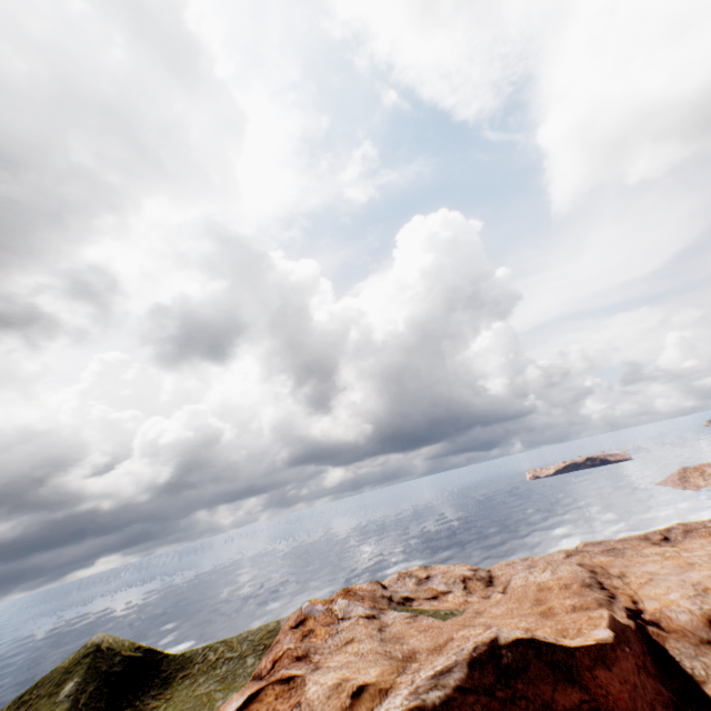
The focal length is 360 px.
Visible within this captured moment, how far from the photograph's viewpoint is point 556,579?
1303 inches

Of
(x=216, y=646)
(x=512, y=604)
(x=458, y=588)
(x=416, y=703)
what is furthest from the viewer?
(x=458, y=588)

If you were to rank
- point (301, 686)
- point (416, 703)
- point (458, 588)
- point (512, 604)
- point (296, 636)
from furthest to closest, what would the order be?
point (458, 588) > point (512, 604) > point (296, 636) > point (301, 686) > point (416, 703)

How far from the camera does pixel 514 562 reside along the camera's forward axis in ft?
151

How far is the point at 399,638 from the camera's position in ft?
69.2

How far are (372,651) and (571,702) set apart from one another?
30.4 feet

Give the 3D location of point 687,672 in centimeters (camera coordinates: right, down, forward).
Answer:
(1985, 1899, 2128)

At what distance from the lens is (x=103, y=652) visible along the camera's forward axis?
2423 centimetres

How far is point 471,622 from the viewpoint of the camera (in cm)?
2698

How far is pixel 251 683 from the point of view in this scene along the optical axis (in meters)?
18.1

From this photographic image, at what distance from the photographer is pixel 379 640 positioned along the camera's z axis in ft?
66.8

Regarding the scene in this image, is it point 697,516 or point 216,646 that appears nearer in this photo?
point 216,646

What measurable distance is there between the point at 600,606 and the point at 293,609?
2824 inches

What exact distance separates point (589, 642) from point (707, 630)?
673 inches

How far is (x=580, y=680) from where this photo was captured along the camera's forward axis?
50.5 feet

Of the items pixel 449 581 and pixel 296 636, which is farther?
pixel 449 581

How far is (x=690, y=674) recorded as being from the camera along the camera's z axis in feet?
69.1

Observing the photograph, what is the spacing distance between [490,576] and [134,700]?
33.9m

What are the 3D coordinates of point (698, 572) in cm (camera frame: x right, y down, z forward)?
(3109, 1970, 3225)

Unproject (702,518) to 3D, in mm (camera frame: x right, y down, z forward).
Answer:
(70984, 33277, 72688)

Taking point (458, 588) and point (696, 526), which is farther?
point (696, 526)

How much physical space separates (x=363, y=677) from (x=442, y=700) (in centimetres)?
370

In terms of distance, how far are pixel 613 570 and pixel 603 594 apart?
28.5 feet
